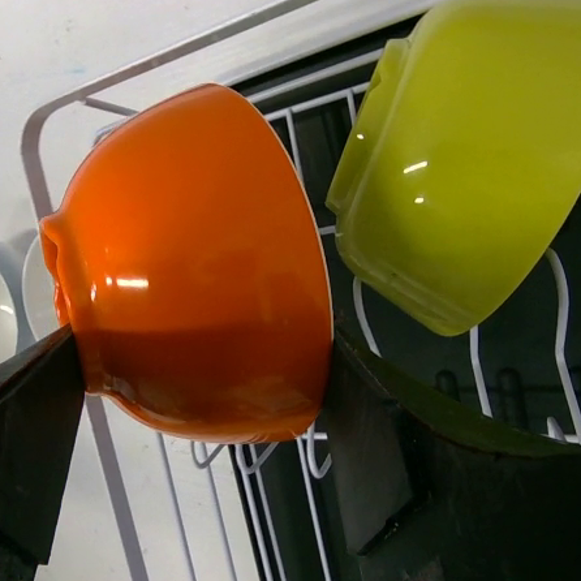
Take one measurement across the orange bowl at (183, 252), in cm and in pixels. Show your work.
Actual span ≈ 9.3 cm
Opposite edges: (135, 116), (243, 440)
Span in the image = √((243 - 135)² + (440 - 116)²) = 342 px
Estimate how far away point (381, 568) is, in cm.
9.5
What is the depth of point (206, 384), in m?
0.123
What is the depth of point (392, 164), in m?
0.142
